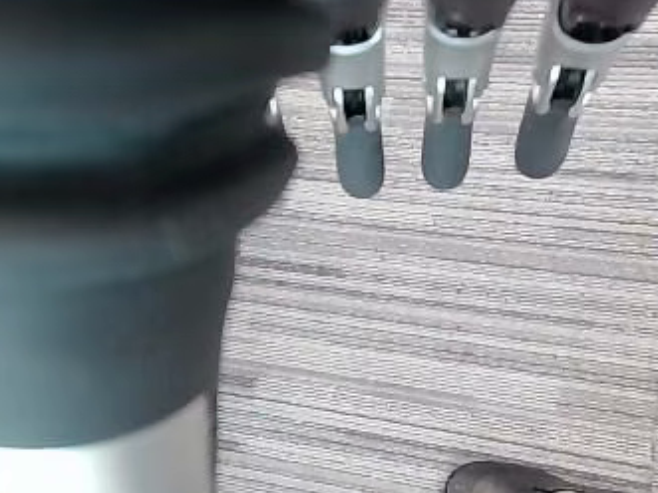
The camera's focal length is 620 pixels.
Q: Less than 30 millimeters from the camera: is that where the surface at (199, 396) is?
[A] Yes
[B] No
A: [B] No
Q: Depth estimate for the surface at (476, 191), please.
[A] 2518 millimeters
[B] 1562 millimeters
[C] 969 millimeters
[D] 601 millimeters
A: [D] 601 millimeters
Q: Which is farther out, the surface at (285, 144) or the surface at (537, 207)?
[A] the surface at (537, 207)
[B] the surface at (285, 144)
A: [A] the surface at (537, 207)
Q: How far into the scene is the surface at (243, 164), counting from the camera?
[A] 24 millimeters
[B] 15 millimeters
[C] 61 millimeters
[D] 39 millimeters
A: [C] 61 millimeters
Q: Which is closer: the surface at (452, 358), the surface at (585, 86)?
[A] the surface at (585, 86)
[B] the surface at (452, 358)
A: [A] the surface at (585, 86)
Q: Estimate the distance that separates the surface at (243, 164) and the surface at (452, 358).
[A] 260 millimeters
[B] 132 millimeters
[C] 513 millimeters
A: [C] 513 millimeters
